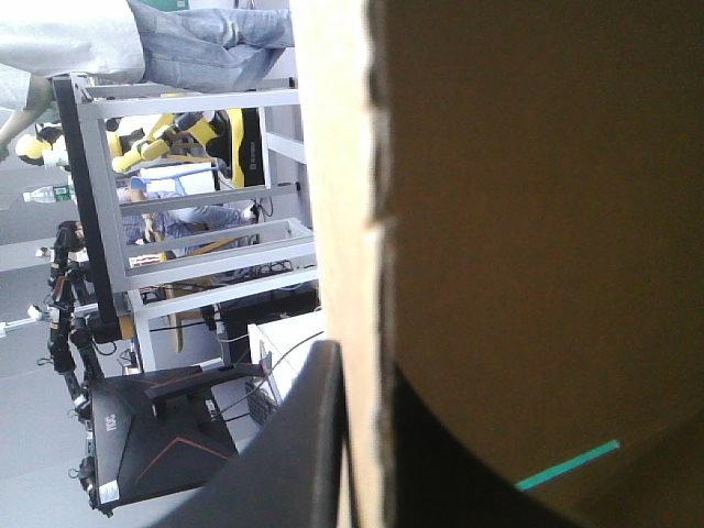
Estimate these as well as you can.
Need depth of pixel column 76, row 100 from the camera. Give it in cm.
157.4 cm
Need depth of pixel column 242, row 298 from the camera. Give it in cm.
236.7 cm
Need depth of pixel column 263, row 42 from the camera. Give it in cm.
229.2 cm
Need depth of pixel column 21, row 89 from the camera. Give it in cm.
164.6 cm
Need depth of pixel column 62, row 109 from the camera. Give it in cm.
153.2 cm
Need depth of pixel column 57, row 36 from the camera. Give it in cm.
175.2 cm
